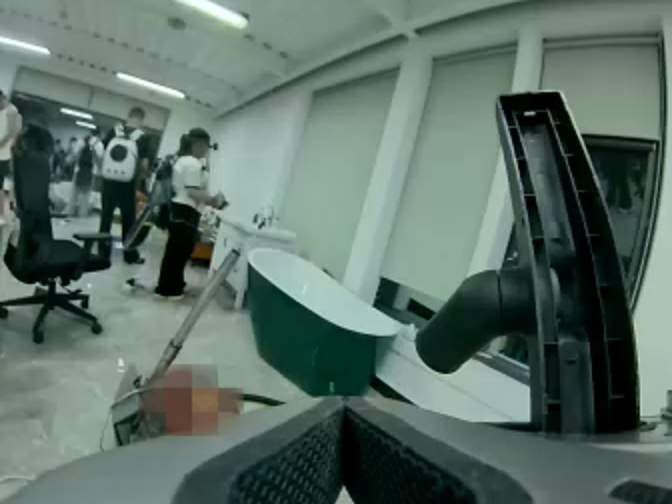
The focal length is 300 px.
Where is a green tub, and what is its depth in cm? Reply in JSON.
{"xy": [325, 337], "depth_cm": 162.1}
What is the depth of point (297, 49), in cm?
318.3
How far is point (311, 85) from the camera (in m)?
3.382
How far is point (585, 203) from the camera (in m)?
0.124
